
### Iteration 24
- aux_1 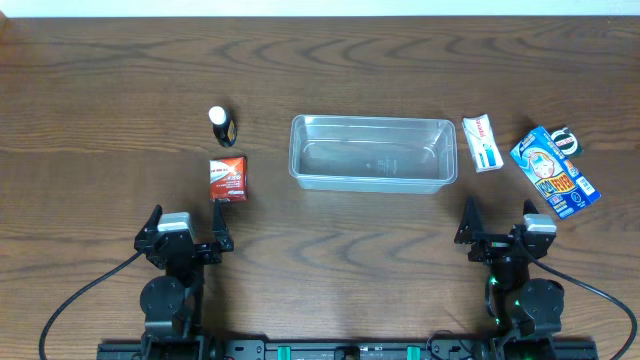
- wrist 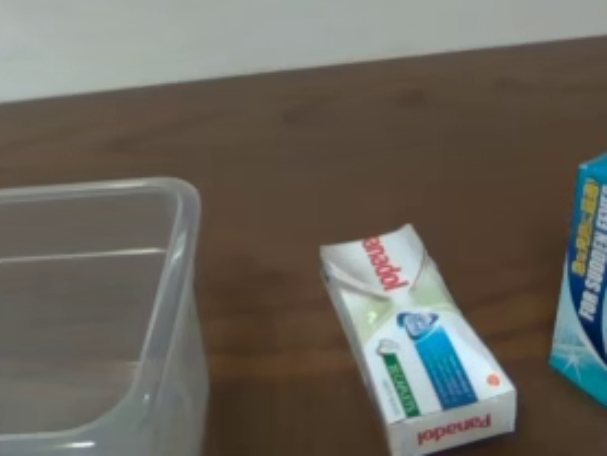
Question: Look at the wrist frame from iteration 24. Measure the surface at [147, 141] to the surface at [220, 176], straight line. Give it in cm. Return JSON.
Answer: {"value_cm": 8.4}


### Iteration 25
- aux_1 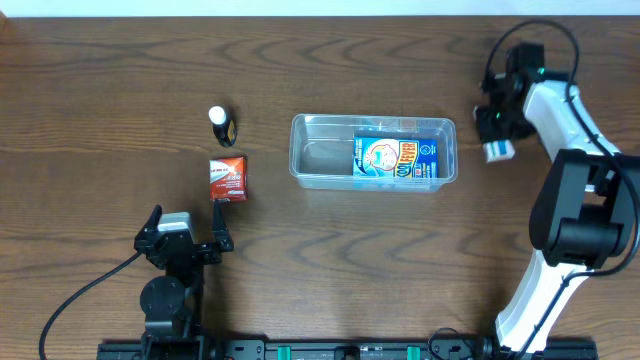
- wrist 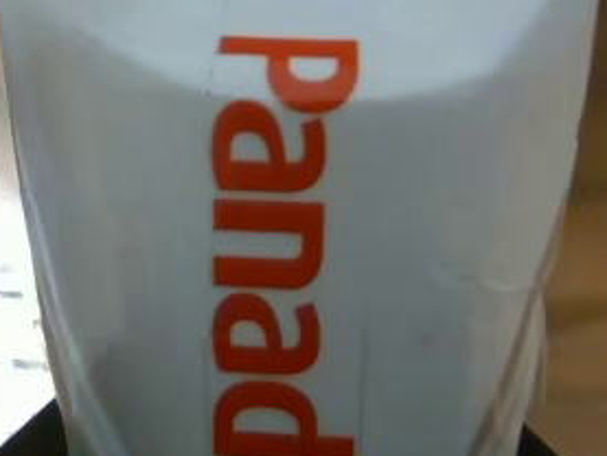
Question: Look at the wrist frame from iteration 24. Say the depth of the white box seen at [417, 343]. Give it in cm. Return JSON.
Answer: {"value_cm": 29.6}

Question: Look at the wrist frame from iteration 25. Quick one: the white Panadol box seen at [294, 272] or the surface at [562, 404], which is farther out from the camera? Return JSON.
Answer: {"value": "surface at [562, 404]"}


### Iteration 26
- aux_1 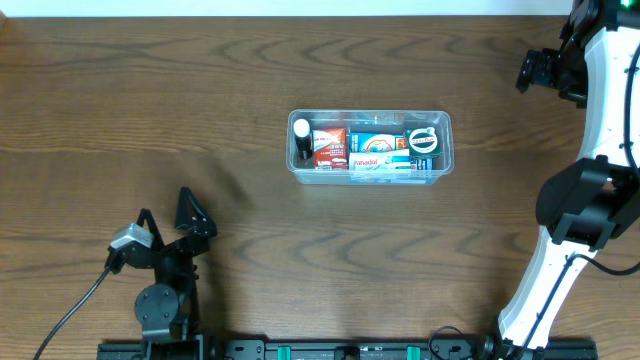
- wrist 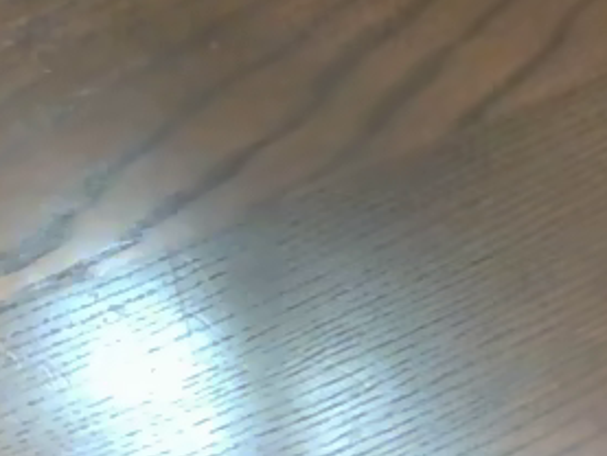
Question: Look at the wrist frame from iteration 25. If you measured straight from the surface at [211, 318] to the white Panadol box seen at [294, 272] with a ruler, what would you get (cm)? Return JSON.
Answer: {"value_cm": 0.8}

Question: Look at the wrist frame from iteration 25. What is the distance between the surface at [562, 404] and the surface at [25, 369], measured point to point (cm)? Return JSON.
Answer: {"value_cm": 10.5}

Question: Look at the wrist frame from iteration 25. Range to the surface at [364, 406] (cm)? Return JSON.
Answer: {"value_cm": 6.4}

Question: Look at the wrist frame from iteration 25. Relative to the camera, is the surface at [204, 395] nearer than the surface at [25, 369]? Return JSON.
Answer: {"value": true}

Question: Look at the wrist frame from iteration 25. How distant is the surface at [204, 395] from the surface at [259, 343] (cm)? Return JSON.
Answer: {"value_cm": 0.7}

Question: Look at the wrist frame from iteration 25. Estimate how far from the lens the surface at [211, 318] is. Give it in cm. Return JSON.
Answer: {"value_cm": 6.1}

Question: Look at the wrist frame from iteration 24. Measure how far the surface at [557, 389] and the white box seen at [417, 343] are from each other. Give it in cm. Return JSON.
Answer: {"value_cm": 6.7}

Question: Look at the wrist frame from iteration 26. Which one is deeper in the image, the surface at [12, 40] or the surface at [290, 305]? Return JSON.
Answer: {"value": "surface at [290, 305]"}

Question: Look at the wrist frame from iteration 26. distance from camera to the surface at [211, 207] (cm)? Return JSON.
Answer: {"value_cm": 25.1}

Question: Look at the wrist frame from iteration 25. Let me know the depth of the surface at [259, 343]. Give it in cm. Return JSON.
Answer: {"value_cm": 6.2}

